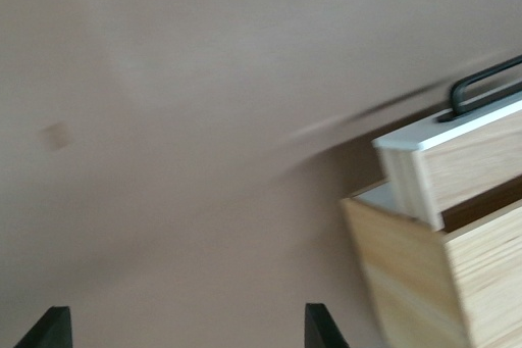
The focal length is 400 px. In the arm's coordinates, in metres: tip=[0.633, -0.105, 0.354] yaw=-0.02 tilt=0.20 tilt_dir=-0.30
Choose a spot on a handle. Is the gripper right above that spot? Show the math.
Handle: pixel (458, 111)
Where the gripper would land: (155, 173)
Error right in the picture ≈ 0.325 m
Error up in the picture ≈ 0.075 m
Picture right, in the arm's axes = (cos(yaw), sin(yaw)) = (cos(-0.02), sin(-0.02)) = (1.000, -0.020)
Picture up, in the arm's axes = (-sin(yaw), cos(yaw)) = (0.020, 1.000)
Move = error right · picture right + error up · picture up = 0.325 · (1.000, -0.020) + 0.075 · (0.020, 1.000) = (0.327, 0.068) m
New position = tip + move = (0.633, -0.105) + (0.327, 0.068) = (0.960, -0.037) m
Length of the move = √(0.327² + 0.068²) = 0.334 m
Lined up (within 0.02 m)? 0.334 ≥ 0.02, so no
